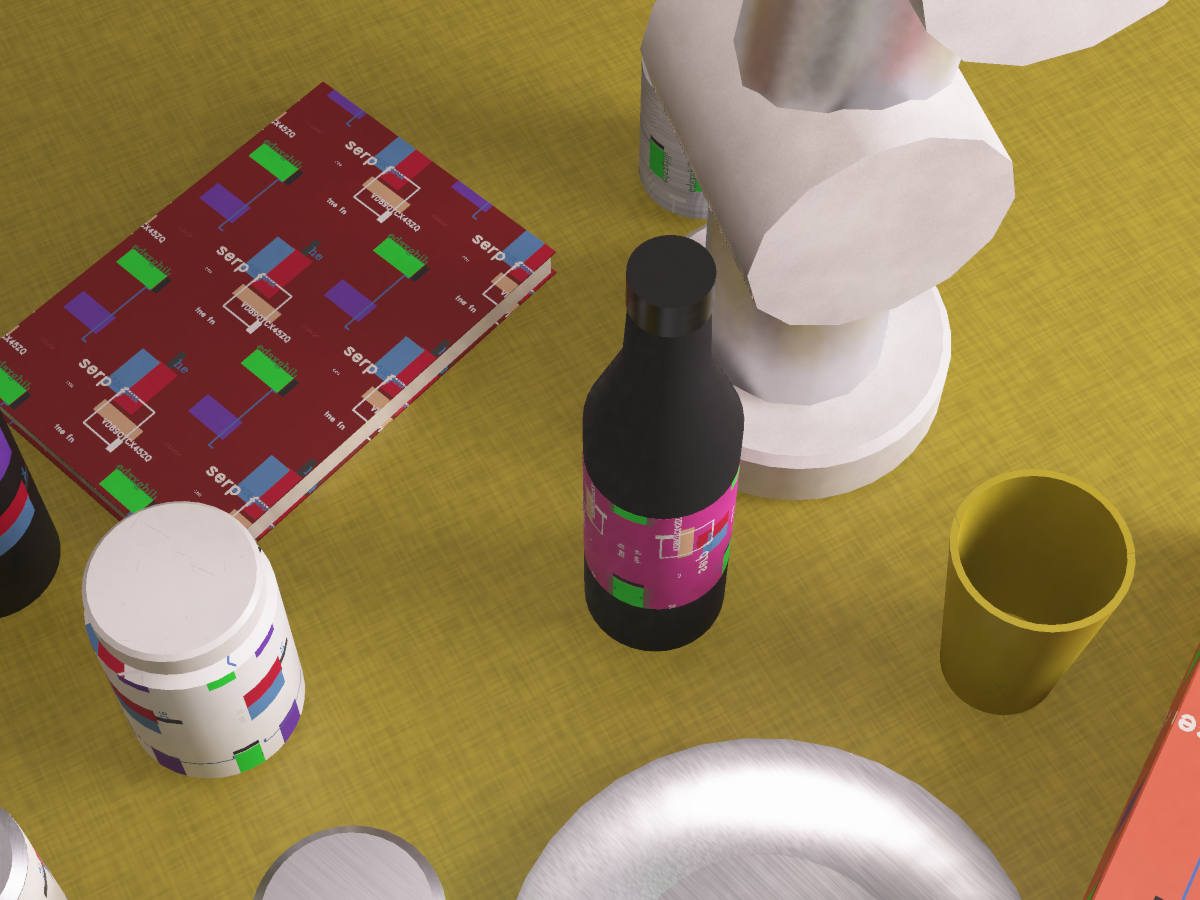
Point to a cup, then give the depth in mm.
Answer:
(1029, 575), 852 mm

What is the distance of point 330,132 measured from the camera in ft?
3.26

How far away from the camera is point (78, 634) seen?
876 millimetres

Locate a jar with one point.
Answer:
(194, 638)

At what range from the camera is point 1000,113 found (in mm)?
1022

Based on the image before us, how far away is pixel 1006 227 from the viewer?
38.82 inches

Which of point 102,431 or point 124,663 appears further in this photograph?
point 102,431

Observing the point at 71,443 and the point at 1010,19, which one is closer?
the point at 1010,19

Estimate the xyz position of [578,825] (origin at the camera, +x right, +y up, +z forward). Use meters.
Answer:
(-0.008, -0.148, 0.817)

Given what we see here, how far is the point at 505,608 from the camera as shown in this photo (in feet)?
2.90

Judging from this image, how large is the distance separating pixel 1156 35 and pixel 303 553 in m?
0.51

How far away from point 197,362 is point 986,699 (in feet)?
1.23

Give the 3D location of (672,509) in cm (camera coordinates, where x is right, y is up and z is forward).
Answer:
(2.7, -2.2, 76.7)

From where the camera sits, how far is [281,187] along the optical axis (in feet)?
3.20

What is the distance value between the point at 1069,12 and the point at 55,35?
23.56 inches

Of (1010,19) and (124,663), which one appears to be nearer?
(1010,19)

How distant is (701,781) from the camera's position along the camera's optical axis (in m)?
0.83

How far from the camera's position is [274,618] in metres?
0.78

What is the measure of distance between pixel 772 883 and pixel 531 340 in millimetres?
278
